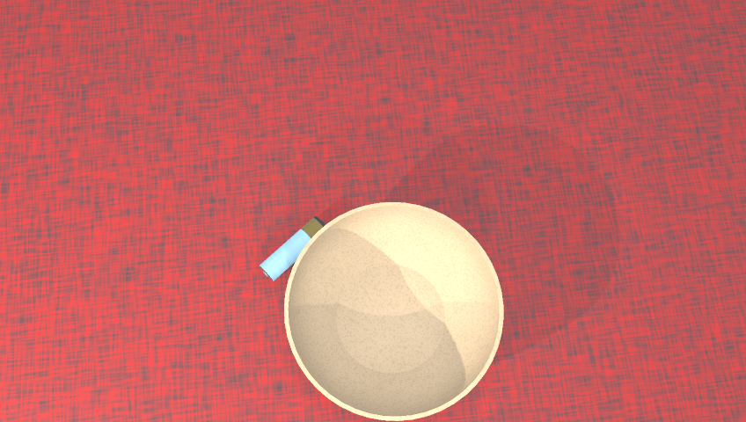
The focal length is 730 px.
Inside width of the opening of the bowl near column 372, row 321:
16 cm
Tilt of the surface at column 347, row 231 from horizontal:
66°
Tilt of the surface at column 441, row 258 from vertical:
47°
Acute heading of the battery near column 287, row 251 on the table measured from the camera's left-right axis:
44°
